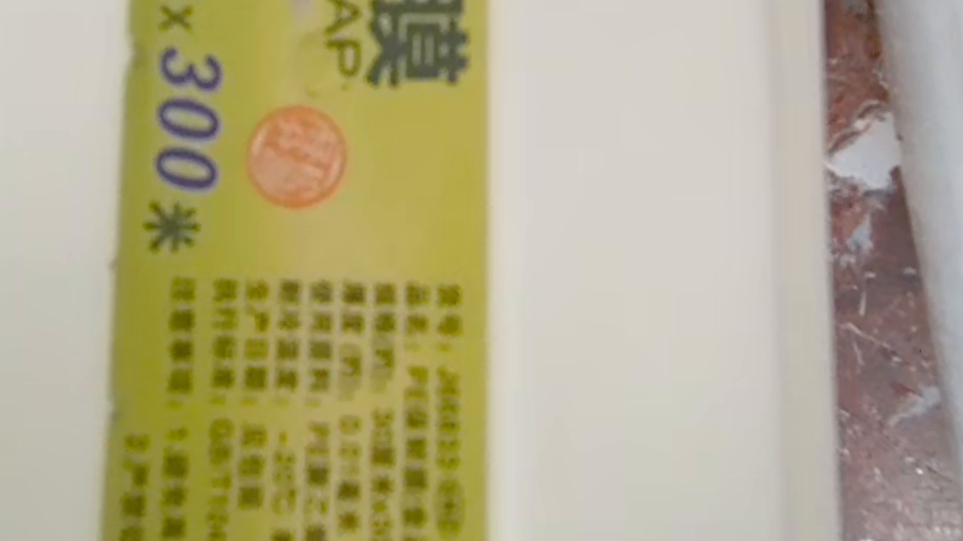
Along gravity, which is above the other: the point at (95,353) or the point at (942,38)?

point at (95,353)

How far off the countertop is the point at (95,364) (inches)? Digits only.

7.8

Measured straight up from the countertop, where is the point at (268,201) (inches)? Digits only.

7.4

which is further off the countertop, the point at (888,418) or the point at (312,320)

point at (312,320)

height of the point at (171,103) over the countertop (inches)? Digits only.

7.5

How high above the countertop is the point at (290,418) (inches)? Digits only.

7.6

